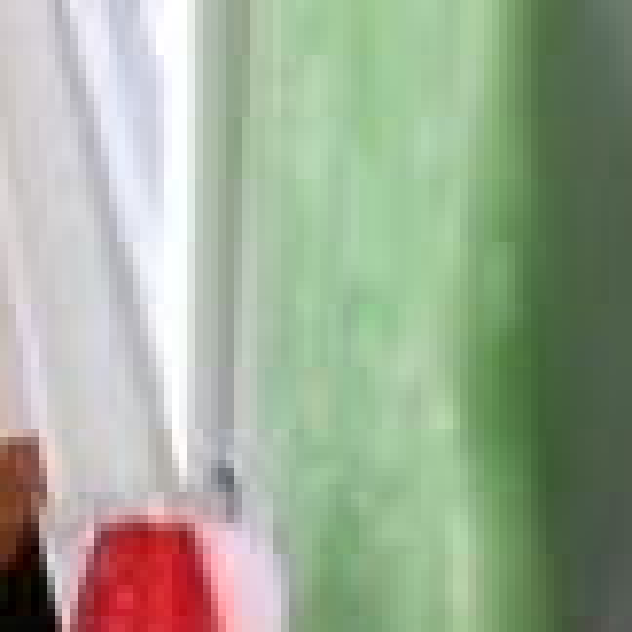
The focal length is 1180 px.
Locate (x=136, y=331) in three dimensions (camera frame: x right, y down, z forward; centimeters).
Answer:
(-1.9, 0.2, 12.7)

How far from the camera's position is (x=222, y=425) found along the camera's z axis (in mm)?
115

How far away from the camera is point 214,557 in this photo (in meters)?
0.143

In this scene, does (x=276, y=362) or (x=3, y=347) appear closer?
(x=276, y=362)

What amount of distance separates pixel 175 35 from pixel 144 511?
5.2cm

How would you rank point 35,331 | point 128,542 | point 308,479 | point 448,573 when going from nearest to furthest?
point 448,573 → point 308,479 → point 35,331 → point 128,542

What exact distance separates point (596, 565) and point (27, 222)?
0.294 feet

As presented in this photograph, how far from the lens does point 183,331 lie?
108 mm

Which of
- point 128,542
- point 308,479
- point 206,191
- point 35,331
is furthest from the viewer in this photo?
point 128,542

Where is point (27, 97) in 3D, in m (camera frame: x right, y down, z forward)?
(-0.033, -0.025, 0.141)

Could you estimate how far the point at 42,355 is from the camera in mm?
124

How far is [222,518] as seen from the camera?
0.132 meters

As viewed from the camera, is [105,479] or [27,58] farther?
[27,58]

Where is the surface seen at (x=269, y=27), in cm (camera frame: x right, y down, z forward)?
(-0.4, -2.2, 9.2)

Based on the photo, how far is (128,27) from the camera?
144 millimetres

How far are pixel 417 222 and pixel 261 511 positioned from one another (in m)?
0.080

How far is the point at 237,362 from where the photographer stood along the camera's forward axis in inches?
4.40

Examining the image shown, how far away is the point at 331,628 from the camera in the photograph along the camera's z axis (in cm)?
6.4

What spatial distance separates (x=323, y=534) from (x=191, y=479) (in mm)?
54

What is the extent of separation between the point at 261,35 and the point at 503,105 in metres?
0.061

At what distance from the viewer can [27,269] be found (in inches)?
5.08

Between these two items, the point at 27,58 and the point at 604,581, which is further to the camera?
the point at 27,58

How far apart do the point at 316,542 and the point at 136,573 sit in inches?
3.47
